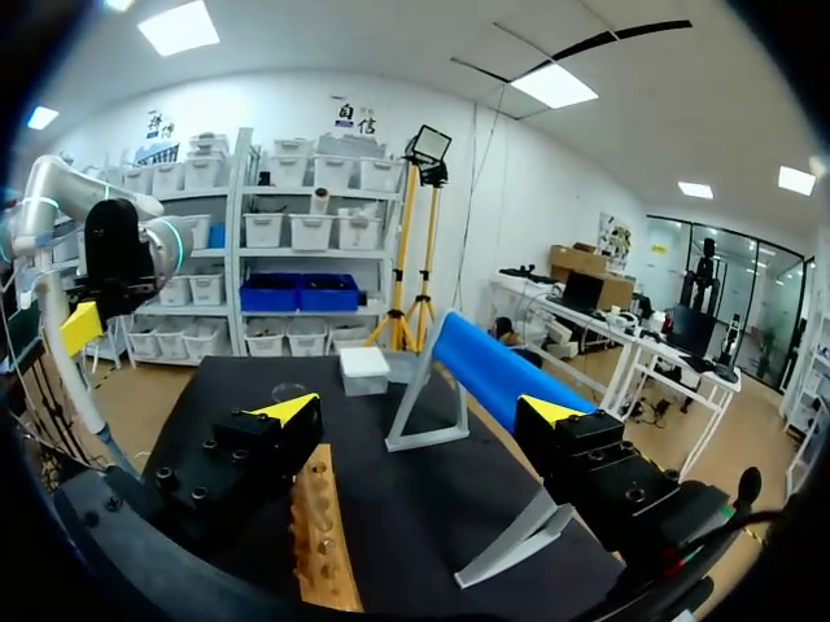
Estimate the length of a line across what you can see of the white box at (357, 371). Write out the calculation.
Actual size ≈ 10.6 cm
Edges: (341, 371), (388, 371)
Apparent size = 388 - 341 = 47 px
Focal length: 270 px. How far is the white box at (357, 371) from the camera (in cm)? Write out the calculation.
Distance from the camera = focal length * actual size / apparent size = 270 * 10.6 / 47 = 60.9 cm
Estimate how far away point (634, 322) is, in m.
1.368
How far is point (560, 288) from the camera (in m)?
2.159
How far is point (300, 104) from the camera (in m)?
1.743
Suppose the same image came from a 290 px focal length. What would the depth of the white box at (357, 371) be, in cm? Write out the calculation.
Distance from the camera = focal length * actual size / apparent size = 290 * 10.6 / 47 = 65.4 cm
